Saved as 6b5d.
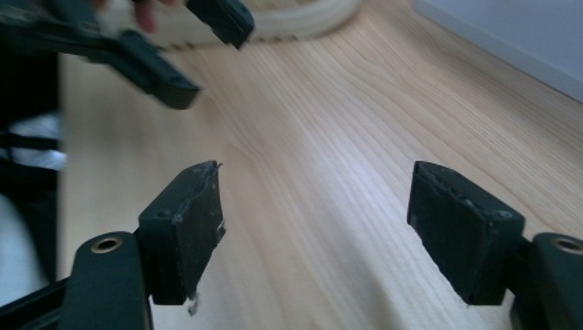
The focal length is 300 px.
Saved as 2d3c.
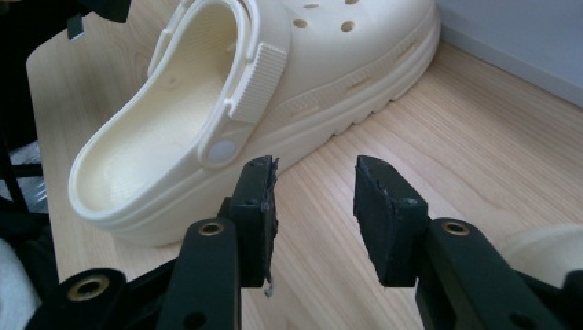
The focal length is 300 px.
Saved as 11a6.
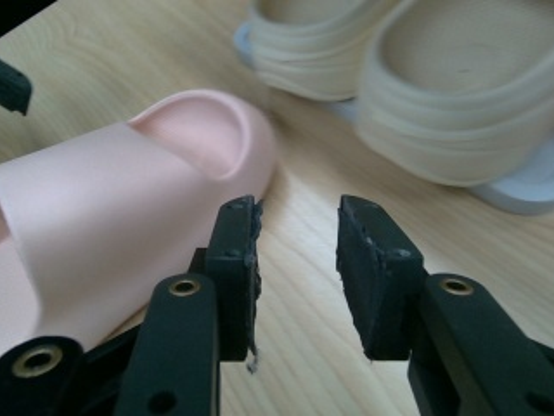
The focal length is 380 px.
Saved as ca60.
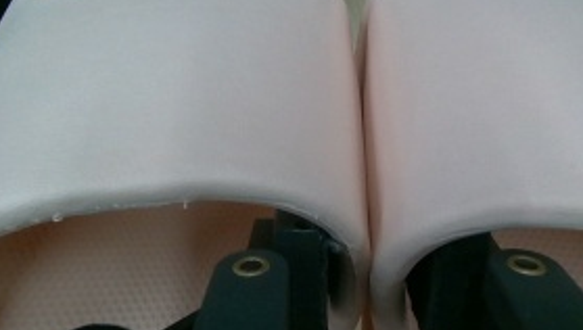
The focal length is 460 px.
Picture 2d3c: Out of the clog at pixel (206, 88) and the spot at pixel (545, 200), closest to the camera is the spot at pixel (545, 200).
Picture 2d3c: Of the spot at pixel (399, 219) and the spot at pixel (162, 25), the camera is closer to the spot at pixel (399, 219).
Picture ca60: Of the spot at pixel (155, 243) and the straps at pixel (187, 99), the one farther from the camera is the spot at pixel (155, 243).
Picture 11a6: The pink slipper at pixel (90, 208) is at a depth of 6.4 inches.
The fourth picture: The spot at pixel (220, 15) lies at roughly 4.0 inches from the camera.
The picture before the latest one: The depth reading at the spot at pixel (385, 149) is 7.1 inches.
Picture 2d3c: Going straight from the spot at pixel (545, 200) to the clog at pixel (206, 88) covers 8.3 inches.
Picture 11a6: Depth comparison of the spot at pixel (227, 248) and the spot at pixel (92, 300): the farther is the spot at pixel (92, 300).
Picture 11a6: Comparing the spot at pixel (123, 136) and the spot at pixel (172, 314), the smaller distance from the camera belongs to the spot at pixel (172, 314).
